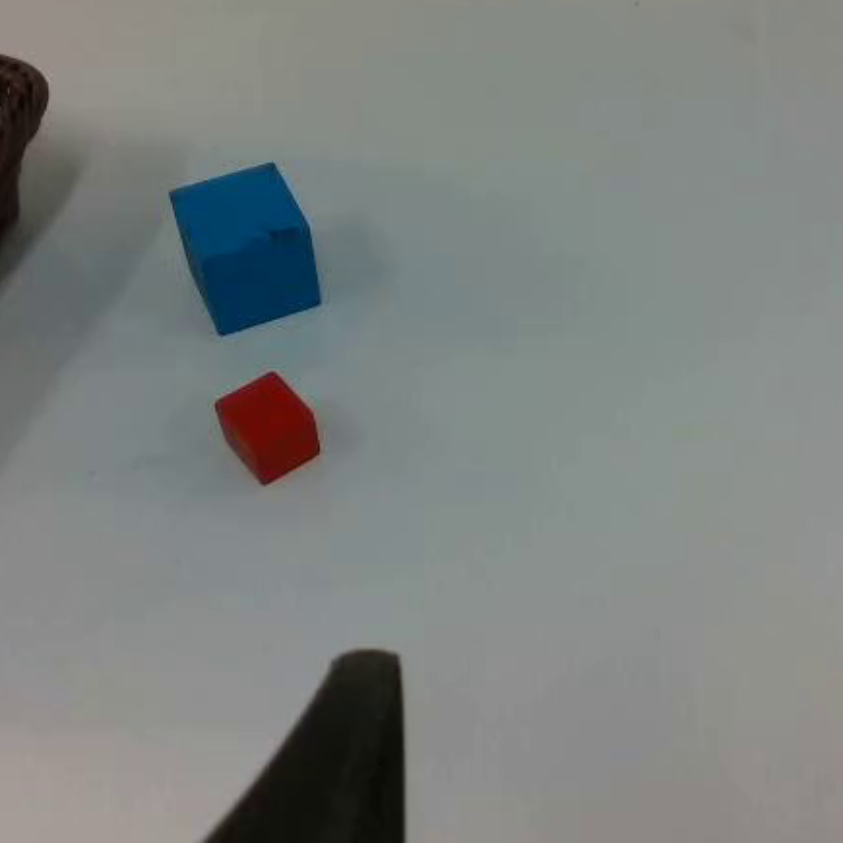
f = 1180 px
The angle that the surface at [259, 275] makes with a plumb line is 4°.
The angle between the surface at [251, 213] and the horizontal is 1°.
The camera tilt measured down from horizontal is 50°.
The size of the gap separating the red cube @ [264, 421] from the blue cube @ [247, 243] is 54 millimetres.
